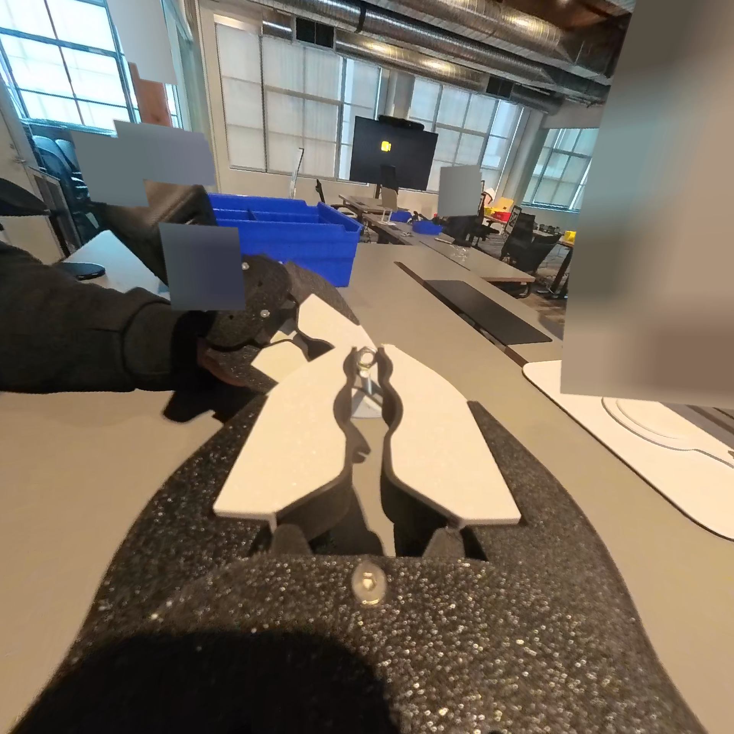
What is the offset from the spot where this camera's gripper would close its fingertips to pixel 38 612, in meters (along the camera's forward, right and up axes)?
(0.000, -0.153, -0.125)

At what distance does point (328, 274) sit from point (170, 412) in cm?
33.3

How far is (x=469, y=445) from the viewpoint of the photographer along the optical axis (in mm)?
77

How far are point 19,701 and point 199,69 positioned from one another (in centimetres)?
686.7

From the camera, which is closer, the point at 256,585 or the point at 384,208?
the point at 256,585

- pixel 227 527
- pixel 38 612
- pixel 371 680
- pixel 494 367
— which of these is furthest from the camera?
pixel 494 367

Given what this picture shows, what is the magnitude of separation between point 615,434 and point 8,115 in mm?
4694

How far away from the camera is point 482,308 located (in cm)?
54.2

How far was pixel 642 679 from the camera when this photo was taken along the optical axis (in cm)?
4.3

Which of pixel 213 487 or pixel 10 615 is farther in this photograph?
pixel 10 615

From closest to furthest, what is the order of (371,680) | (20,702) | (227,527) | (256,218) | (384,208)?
(371,680) < (227,527) < (20,702) < (256,218) < (384,208)

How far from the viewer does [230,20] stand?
461.2cm

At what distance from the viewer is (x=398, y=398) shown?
93 millimetres

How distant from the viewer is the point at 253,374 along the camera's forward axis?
0.20m

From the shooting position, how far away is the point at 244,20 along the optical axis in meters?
4.60

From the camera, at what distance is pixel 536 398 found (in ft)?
1.12

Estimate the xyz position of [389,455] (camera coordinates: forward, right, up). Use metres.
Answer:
(0.075, 0.005, -0.021)

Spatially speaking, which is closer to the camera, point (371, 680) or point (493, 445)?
point (371, 680)

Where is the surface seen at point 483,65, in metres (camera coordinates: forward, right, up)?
(4.698, 1.782, 4.593)

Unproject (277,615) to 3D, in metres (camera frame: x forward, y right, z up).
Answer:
(0.045, -0.013, -0.036)

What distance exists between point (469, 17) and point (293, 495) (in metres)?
5.80

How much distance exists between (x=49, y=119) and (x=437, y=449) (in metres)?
7.05

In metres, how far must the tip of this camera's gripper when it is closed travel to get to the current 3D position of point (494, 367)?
0.29

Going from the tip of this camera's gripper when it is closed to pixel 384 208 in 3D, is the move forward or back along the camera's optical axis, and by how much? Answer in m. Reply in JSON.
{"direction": "forward", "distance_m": 3.564}

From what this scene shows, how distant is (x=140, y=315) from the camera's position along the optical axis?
256 millimetres

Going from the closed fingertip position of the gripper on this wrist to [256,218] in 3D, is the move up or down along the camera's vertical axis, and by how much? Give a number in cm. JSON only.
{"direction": "up", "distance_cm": 24.5}

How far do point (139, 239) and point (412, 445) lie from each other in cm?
14.4
